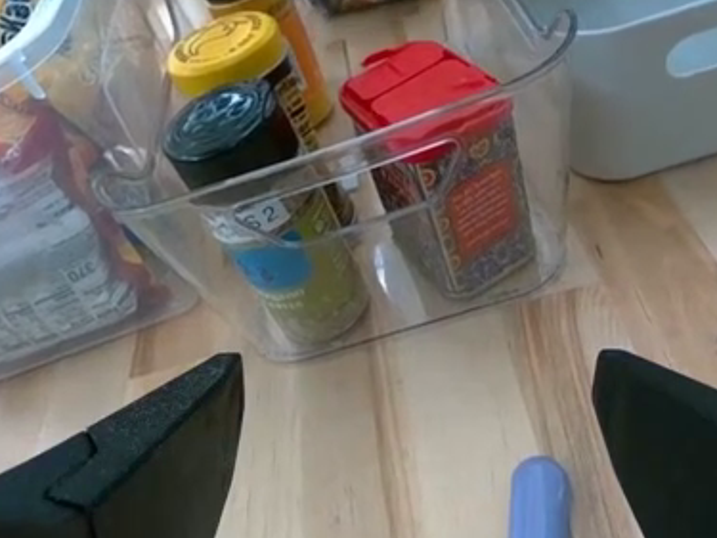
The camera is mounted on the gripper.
How far does the camera sit from the point at (570, 506)?
approximately 19.2 cm
Depth of the point at (681, 98) from the viewer?
approximately 24.1 cm
Which is at a greater distance from the camera, the point at (52, 209) or the point at (505, 102)?
the point at (52, 209)
Check whether the distance from the camera to the point at (50, 35) exceeds 15 cm.
yep
Say the depth of the point at (197, 330).
approximately 29.9 cm
how far is it the point at (52, 209) to the point at (197, 330)
approximately 8.5 cm
how far apart the point at (505, 102) and the point at (488, 510)
approximately 13.0 cm
i need the depth for the point at (488, 510)
approximately 20.2 cm
